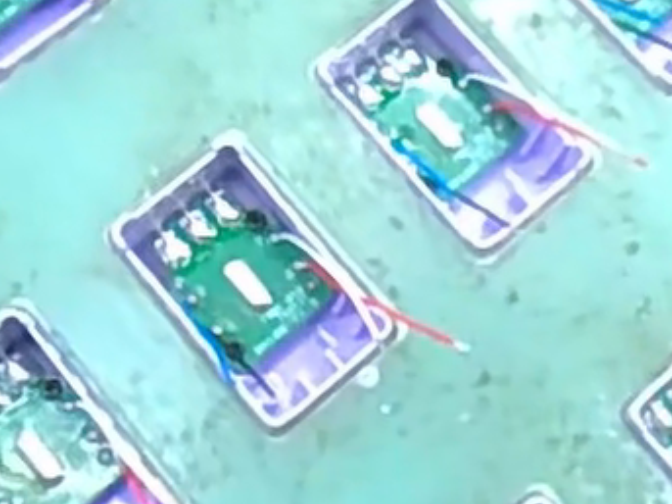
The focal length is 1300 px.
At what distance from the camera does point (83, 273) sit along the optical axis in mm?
154

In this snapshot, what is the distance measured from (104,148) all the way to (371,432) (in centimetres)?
4.7

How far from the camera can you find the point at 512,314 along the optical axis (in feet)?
0.508

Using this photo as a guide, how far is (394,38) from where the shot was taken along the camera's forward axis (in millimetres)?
170

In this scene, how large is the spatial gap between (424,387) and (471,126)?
36 millimetres

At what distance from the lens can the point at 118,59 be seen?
0.160 meters

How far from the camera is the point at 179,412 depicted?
0.151m

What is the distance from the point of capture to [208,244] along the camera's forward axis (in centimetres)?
16.4

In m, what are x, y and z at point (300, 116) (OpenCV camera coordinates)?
(-0.004, -0.017, 0.159)

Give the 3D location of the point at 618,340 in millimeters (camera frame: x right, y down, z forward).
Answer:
(33, 10, 155)

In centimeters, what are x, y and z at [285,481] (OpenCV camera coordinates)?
(-0.6, 2.6, 15.0)

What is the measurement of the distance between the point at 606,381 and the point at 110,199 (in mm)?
62

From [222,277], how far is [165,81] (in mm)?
25

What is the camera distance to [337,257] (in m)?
0.156

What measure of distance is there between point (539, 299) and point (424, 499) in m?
0.027

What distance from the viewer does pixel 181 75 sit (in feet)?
0.524

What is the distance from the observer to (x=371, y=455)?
151 mm

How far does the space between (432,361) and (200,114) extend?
41 mm
